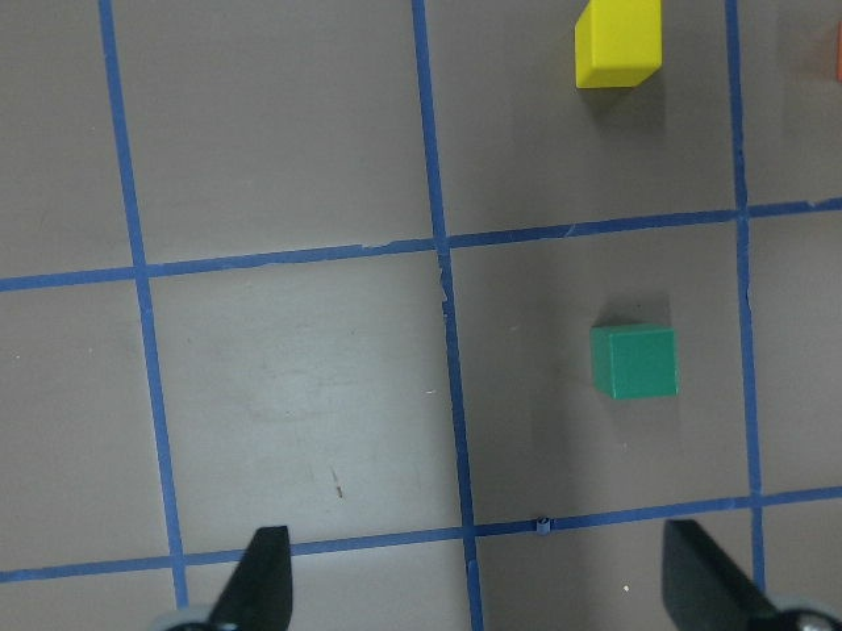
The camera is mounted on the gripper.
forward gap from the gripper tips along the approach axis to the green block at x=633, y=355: 28.5 cm
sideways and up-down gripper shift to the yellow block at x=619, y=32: 12.0 cm to the right, then 22.5 cm up
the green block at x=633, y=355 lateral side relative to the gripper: Right
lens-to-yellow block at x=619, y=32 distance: 42.4 cm
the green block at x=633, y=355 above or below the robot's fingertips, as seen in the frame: Above
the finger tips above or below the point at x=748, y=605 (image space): Above
